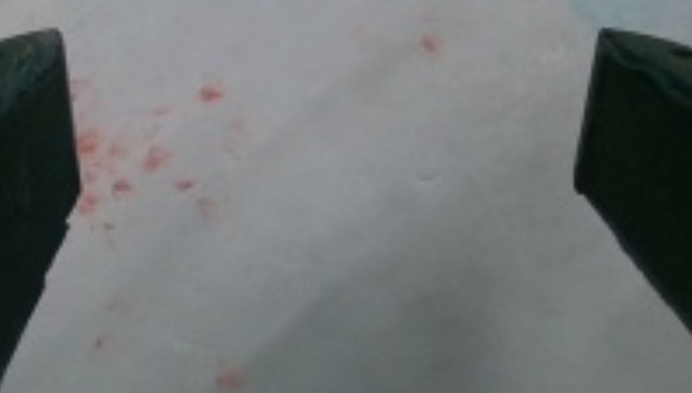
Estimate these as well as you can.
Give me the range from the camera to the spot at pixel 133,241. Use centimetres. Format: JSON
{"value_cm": 14.0}
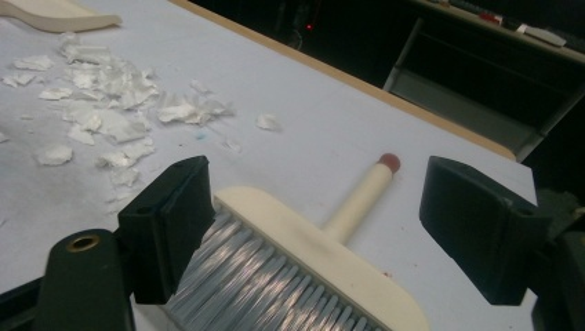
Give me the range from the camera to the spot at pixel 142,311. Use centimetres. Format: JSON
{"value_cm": 16.1}
